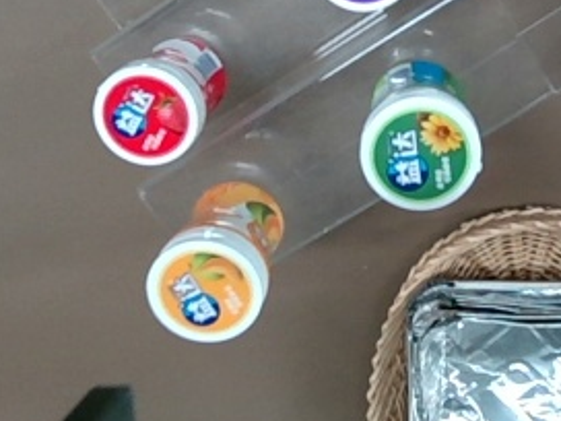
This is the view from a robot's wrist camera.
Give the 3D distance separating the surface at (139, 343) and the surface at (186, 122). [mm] 306 millimetres
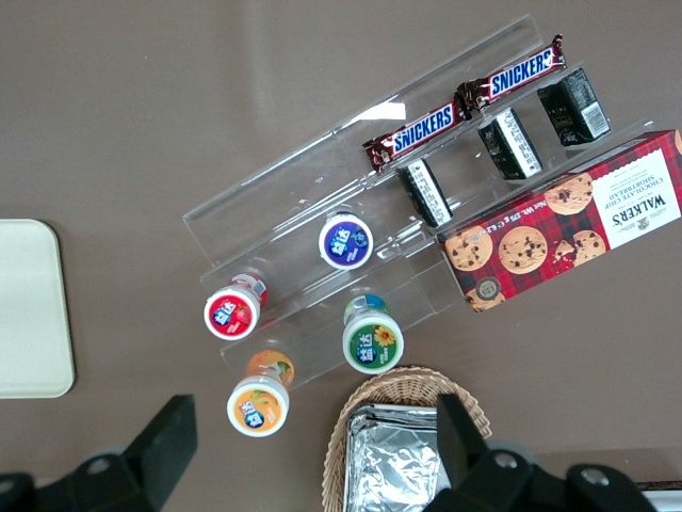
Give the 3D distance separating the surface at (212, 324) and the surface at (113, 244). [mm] 240 millimetres
